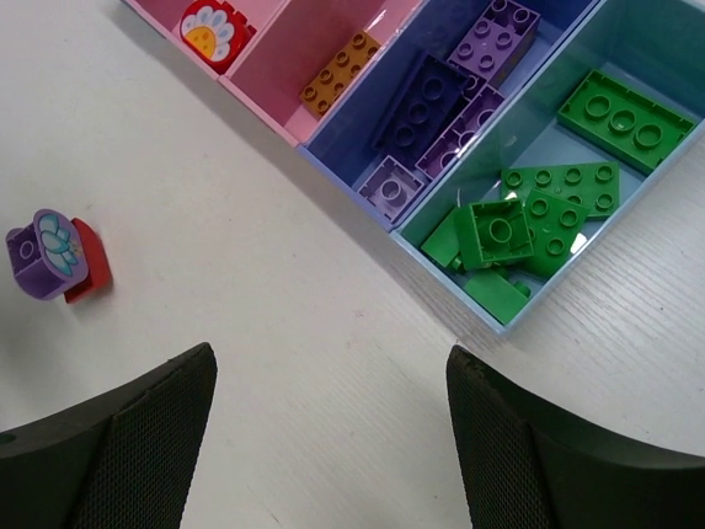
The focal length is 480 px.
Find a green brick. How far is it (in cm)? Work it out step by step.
Position in the image: (629, 126)
Opposite edges: (607, 150), (641, 94)
Apparent size = √((641 - 607)² + (150 - 94)²) = 66 px
True size ≈ 3.5 cm
Distance = focal length × true size / apparent size = 480 × 3.5 / 66 = 25.5 cm
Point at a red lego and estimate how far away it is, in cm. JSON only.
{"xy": [214, 30], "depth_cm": 34.7}
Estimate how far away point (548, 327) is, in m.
0.284
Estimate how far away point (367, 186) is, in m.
0.307
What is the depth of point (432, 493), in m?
0.294
